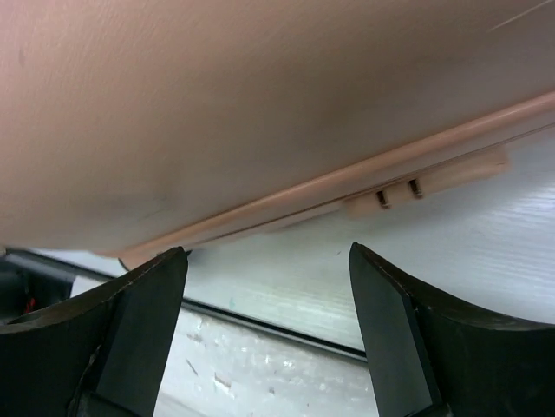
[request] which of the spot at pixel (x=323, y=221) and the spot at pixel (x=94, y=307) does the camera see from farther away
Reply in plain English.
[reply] It's the spot at pixel (x=323, y=221).
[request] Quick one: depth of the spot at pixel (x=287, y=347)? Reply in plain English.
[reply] It's about 27.4 cm away.
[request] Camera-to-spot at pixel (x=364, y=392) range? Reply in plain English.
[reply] I'd say 24.2 cm.
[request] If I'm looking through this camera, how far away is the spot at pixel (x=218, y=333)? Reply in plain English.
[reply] Around 30.4 cm.
